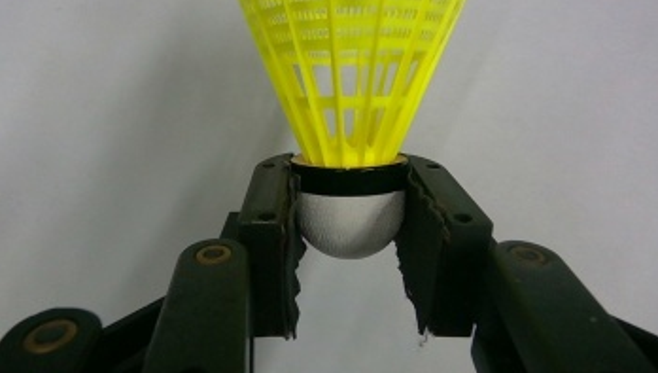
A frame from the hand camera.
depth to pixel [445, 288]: 7.6 centimetres.
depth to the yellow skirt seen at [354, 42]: 7.7 centimetres.
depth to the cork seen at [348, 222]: 9.0 centimetres.
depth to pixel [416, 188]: 8.9 centimetres.
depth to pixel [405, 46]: 7.9 centimetres.
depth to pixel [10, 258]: 13.7 centimetres.
